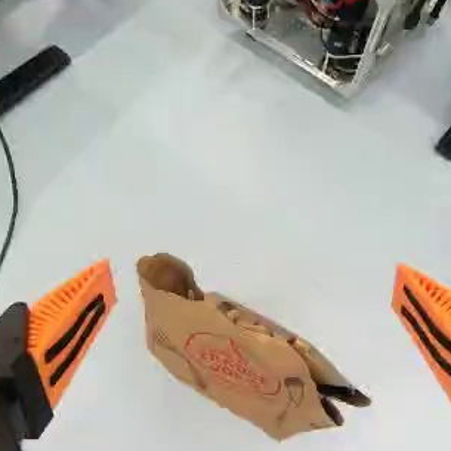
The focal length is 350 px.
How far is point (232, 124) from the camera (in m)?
1.011
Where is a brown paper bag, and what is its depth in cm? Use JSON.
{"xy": [260, 371], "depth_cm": 56.5}
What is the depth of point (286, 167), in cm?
95.7
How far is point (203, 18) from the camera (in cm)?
117.6
